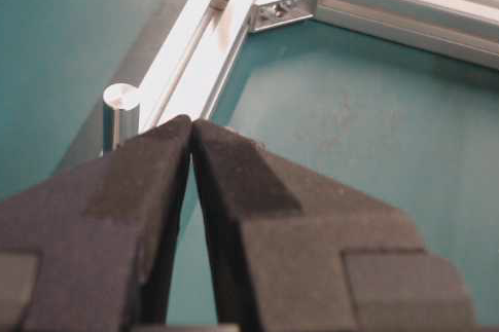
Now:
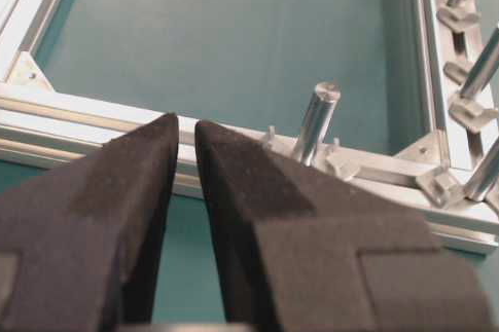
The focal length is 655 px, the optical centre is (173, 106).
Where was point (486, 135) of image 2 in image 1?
out of view
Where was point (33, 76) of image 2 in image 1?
out of view
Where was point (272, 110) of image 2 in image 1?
out of view
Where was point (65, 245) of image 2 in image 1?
on the gripper
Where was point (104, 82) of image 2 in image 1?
out of view
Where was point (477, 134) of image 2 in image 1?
out of view
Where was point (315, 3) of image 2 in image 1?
out of view
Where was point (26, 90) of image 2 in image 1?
out of view
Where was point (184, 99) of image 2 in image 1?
out of view
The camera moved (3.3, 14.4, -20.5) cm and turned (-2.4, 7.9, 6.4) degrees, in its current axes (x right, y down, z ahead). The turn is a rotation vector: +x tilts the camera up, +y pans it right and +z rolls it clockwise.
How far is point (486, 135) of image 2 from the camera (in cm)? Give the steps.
Same point in image 1: out of view, so can't triangulate
Depth ≈ 36.7 cm
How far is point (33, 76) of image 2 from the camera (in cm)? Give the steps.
Same point in image 1: out of view, so can't triangulate
Depth ≈ 37.5 cm
